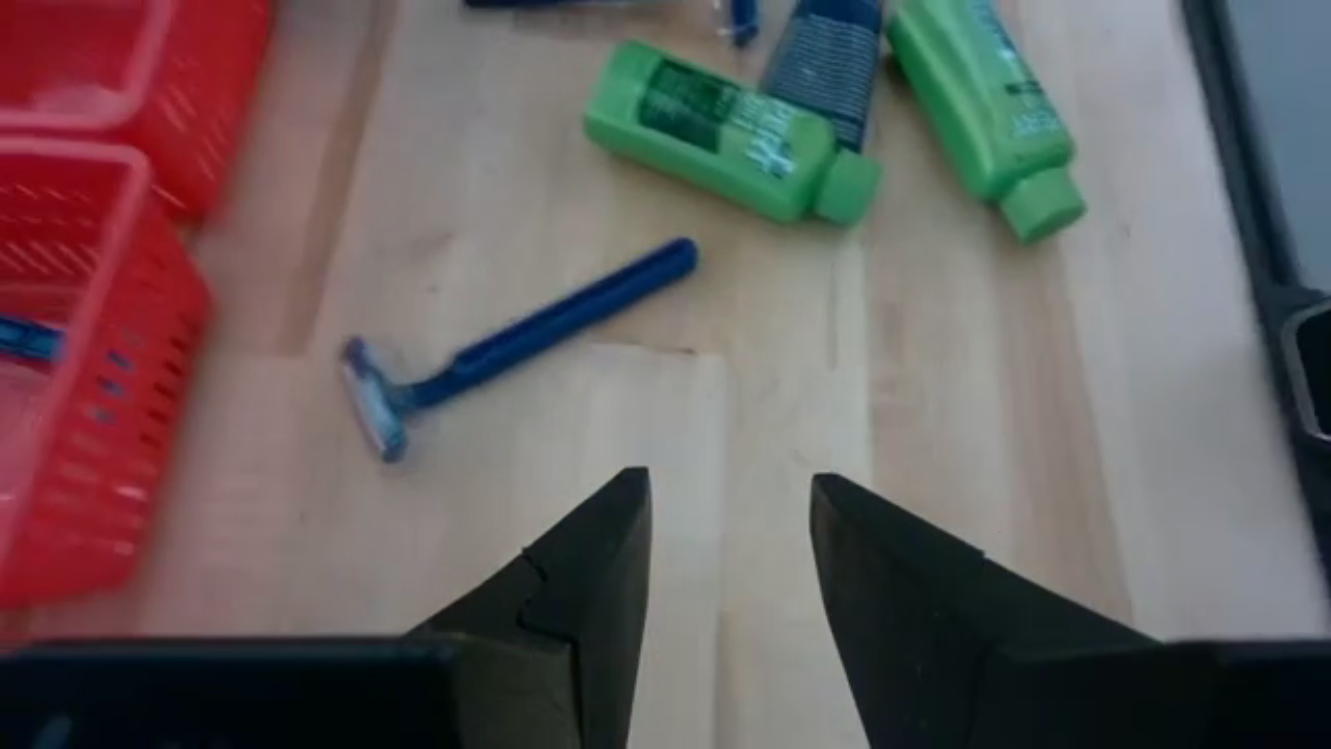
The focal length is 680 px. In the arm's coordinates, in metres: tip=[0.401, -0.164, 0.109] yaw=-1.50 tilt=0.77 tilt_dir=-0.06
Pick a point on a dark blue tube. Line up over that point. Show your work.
Dark blue tube: pixel (820, 73)
Going straight down, the gripper lands at: (668, 576)
Error right in the picture ≈ 0.051 m
Error up in the picture ≈ 0.173 m
Picture right, in the arm's axes = (cos(yaw), sin(yaw)) = (cos(-1.50), sin(-1.50)) = (0.071, -0.997)
Picture up, in the arm's axes = (-sin(yaw), cos(yaw)) = (0.997, 0.071)
Move = error right · picture right + error up · picture up = 0.051 · (0.071, -0.997) + 0.173 · (0.997, 0.071) = (0.176, -0.039) m
Target = tip + move = (0.401, -0.164) + (0.176, -0.039) = (0.577, -0.203) m
Distance to move = √(0.176² + (-0.039)²) = 0.180 m
Lined up already (within 0.02 m)? 0.180 ≥ 0.02, so no
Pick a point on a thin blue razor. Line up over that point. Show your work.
Thin blue razor: pixel (389, 402)
Going straight down, the gripper lands at: (668, 576)
Error right in the picture ≈ -0.083 m
Error up in the picture ≈ 0.047 m
Picture right, in the arm's axes = (cos(yaw), sin(yaw)) = (cos(-1.50), sin(-1.50)) = (0.071, -0.997)
Picture up, in the arm's axes = (-sin(yaw), cos(yaw)) = (0.997, 0.071)
Move = error right · picture right + error up · picture up = -0.083 · (0.071, -0.997) + 0.047 · (0.997, 0.071) = (0.041, 0.086) m
Target = tip + move = (0.401, -0.164) + (0.041, 0.086) = (0.442, -0.078) m
Distance to move = √(0.041² + 0.086²) = 0.095 m
Lined up already (within 0.02 m)? 0.095 ≥ 0.02, so no
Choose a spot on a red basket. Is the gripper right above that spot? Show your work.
Red basket: pixel (98, 279)
Going straight down, the gripper lands at: (668, 576)
Error right in the picture ≈ -0.138 m
Error up in the picture ≈ 0.057 m
Picture right, in the arm's axes = (cos(yaw), sin(yaw)) = (cos(-1.50), sin(-1.50)) = (0.071, -0.997)
Picture up, in the arm's axes = (-sin(yaw), cos(yaw)) = (0.997, 0.071)
Move = error right · picture right + error up · picture up = -0.138 · (0.071, -0.997) + 0.057 · (0.997, 0.071) = (0.047, 0.142) m
Target = tip + move = (0.401, -0.164) + (0.047, 0.142) = (0.448, -0.022) m
Distance to move = √(0.047² + 0.142²) = 0.150 m
Lined up (within 0.02 m)? 0.150 ≥ 0.02, so no
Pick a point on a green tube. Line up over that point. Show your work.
Green tube: pixel (676, 117)
Going straight down, the gripper lands at: (668, 576)
Error right in the picture ≈ -0.002 m
Error up in the picture ≈ 0.139 m
Picture right, in the arm's axes = (cos(yaw), sin(yaw)) = (cos(-1.50), sin(-1.50)) = (0.071, -0.997)
Picture up, in the arm's axes = (-sin(yaw), cos(yaw)) = (0.997, 0.071)
Move = error right · picture right + error up · picture up = -0.002 · (0.071, -0.997) + 0.139 · (0.997, 0.071) = (0.138, 0.012) m
Target = tip + move = (0.401, -0.164) + (0.138, 0.012) = (0.539, -0.152) m
Distance to move = √(0.138² + 0.012²) = 0.139 m
Lined up already (within 0.02 m)? 0.139 ≥ 0.02, so no
